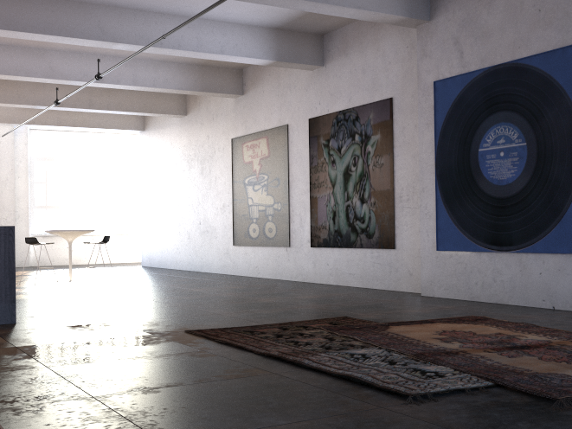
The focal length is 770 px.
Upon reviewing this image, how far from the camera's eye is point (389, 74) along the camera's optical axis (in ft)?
35.1

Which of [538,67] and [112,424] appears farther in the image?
[538,67]

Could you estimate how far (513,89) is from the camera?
27.4ft

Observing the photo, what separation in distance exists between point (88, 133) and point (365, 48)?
12.9 m

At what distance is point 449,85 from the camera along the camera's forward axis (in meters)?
9.26

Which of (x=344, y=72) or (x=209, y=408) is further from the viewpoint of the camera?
(x=344, y=72)

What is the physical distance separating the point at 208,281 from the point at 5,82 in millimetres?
6018

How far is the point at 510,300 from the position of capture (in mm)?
8406

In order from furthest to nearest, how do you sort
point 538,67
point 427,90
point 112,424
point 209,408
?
point 427,90 → point 538,67 → point 209,408 → point 112,424

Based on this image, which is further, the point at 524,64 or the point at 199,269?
the point at 199,269

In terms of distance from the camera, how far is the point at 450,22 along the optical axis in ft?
30.4

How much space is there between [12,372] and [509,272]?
5.48m

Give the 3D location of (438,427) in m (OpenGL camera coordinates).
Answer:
(0.67, -0.93, -3.30)

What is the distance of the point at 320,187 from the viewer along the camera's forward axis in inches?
485

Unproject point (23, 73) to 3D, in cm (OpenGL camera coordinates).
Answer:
(-430, 231, -1283)

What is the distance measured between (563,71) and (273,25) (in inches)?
202

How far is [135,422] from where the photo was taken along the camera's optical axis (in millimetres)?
3545

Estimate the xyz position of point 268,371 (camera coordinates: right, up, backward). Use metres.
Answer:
(-0.11, -0.97, -4.74)

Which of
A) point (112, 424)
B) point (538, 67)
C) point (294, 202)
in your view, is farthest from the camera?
point (294, 202)

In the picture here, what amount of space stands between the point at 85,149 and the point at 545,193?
54.2 ft

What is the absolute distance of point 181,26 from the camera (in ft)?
29.7

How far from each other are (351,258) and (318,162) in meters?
1.79

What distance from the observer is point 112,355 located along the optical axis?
18.1 ft
